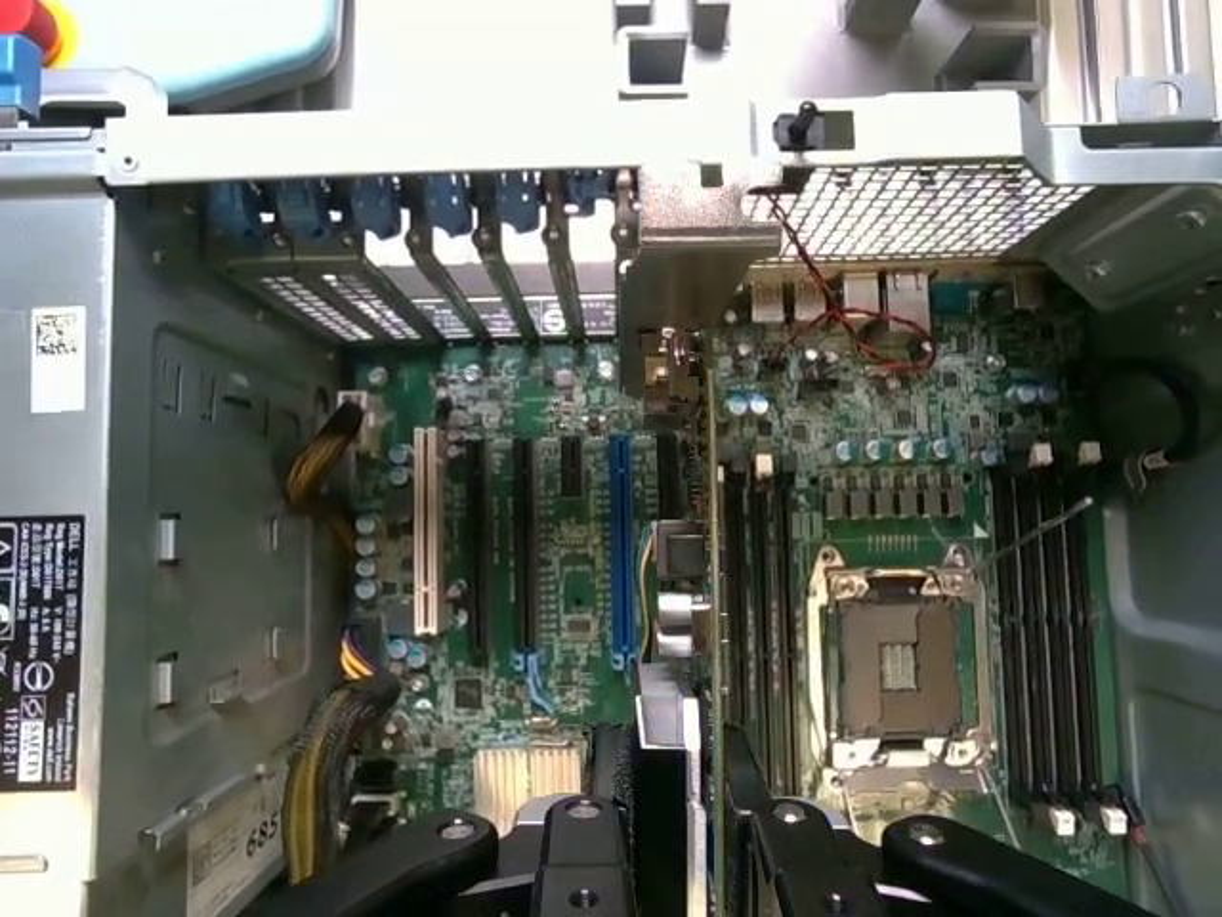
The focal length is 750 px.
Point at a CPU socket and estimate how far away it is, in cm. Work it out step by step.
Pixel: (898, 660)
Edges: (900, 570), (900, 780)
Apparent span = 780 - 570 = 210 px
True span ≈ 8.7 cm
Depth = focal length × true span / apparent span = 750 × 8.7 / 210 = 31.1 cm
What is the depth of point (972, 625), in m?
0.317
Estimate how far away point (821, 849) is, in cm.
8.7
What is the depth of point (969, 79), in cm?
34.0
